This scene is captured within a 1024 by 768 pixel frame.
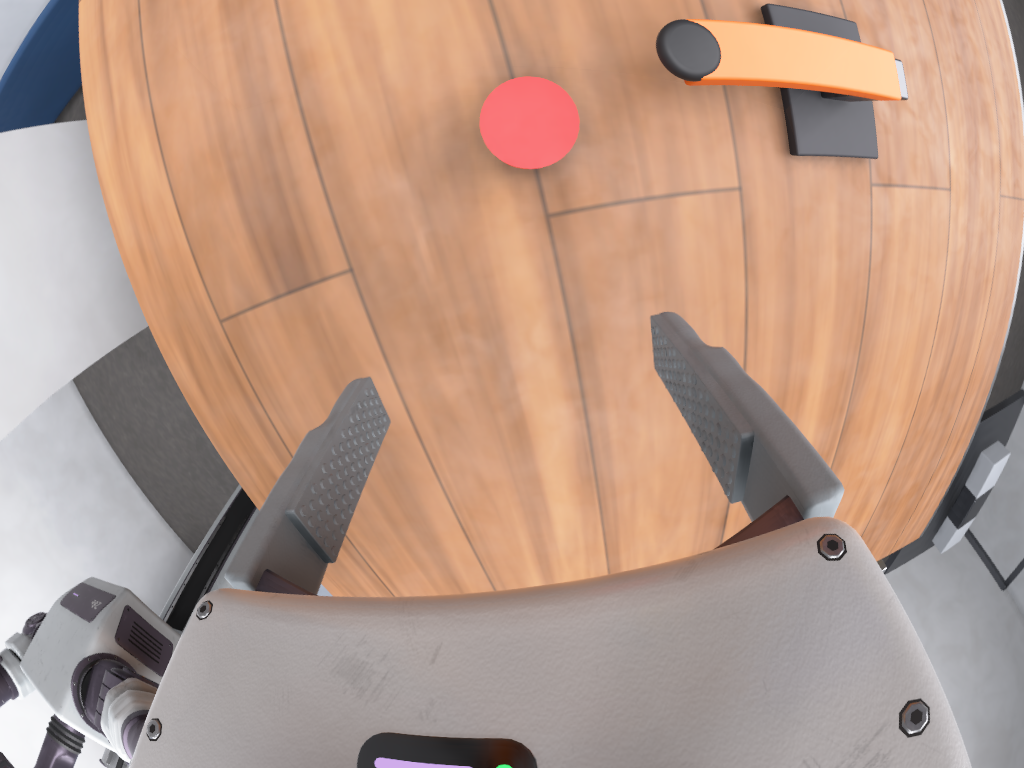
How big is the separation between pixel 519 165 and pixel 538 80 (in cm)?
4.1

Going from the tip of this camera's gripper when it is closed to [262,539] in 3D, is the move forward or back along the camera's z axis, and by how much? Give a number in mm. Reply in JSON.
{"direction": "back", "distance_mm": 68}

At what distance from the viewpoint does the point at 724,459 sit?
0.085 metres

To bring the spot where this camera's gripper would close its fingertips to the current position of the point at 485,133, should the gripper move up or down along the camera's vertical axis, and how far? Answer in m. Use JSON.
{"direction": "up", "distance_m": 0.106}

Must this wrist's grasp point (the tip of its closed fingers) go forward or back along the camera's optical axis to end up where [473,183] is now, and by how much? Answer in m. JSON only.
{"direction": "forward", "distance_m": 0.056}

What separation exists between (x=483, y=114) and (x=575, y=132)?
41 mm

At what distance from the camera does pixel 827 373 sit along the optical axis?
25.5cm

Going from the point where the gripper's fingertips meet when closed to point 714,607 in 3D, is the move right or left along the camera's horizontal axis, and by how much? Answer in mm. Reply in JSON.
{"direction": "right", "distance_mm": 22}

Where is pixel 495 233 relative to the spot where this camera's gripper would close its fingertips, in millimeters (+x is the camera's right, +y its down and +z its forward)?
(-9, -80, 70)

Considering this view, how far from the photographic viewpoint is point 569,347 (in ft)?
0.821

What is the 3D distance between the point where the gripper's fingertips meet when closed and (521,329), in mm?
103

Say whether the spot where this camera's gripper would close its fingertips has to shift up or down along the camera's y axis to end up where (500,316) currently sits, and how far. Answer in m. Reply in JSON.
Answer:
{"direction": "up", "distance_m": 0.036}

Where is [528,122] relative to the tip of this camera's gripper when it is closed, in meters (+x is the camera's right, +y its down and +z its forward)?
(0.008, -0.110, 0.006)

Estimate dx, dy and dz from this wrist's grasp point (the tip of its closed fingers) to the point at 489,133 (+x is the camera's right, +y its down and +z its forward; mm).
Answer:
(-10, -106, 9)

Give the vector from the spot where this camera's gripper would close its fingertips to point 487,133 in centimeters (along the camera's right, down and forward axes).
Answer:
(-1.1, -10.6, 0.9)

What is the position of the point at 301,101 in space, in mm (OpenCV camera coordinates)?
(-122, -164, 172)

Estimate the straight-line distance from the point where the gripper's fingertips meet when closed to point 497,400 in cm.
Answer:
12.6

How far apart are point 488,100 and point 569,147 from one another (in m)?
0.042

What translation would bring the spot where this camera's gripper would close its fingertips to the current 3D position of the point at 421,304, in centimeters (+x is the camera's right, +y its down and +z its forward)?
(-5.4, -4.4, 9.1)

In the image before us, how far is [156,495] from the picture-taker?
1646mm
